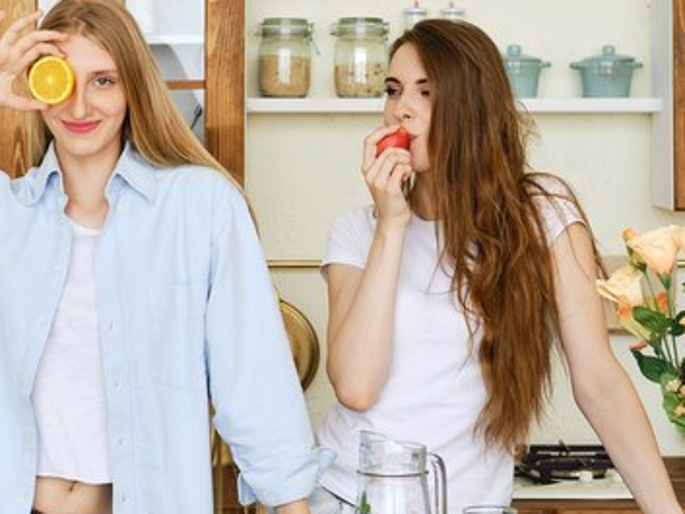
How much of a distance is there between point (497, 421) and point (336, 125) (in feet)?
4.13

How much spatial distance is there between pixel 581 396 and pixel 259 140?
1.29 m

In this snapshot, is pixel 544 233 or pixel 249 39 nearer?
pixel 544 233

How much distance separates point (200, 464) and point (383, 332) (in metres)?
0.34

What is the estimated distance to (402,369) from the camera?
2507mm

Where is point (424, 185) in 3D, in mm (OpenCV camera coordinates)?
(124, -109, 2624)

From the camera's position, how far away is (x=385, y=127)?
2610mm

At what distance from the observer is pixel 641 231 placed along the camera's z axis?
3.56m

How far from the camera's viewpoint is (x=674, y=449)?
366 centimetres

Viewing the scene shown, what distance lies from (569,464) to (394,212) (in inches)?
40.6

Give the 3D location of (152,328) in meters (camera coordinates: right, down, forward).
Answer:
(-0.25, 0.10, 2.29)

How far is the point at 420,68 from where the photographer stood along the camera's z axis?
8.49ft

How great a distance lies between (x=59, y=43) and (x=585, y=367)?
0.87 meters

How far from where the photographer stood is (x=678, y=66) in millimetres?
3407

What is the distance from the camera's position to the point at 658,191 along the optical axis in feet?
11.6

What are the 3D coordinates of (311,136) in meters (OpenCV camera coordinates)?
(-0.06, -0.25, 3.59)

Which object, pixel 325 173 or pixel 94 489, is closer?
pixel 94 489

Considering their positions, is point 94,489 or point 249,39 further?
point 249,39

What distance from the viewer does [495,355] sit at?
8.12 ft

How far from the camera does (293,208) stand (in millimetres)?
3589

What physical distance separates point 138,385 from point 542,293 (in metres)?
0.61
